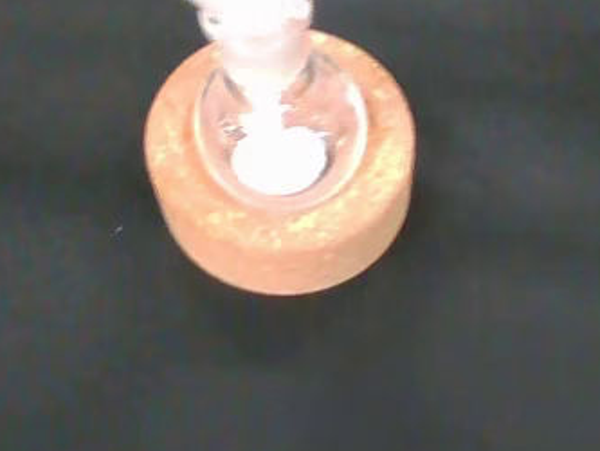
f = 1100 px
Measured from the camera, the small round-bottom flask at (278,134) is 31.1 centimetres away.
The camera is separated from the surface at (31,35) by 38.0 centimetres.
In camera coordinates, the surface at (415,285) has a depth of 33.3 centimetres.
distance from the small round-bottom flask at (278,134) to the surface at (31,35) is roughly 11.3 centimetres
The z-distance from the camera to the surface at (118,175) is 35.4 centimetres.
